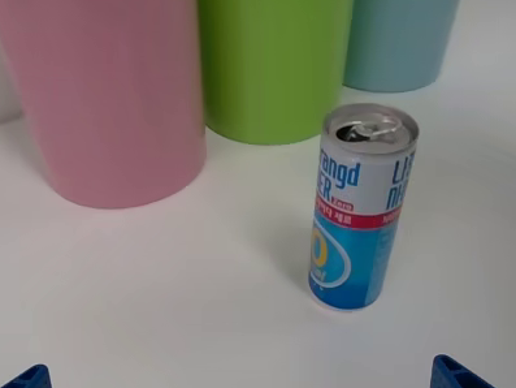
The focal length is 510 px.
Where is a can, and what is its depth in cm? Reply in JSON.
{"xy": [360, 206], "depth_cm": 28.6}
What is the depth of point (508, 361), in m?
0.31
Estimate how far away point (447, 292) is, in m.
0.35
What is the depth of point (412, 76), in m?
0.56
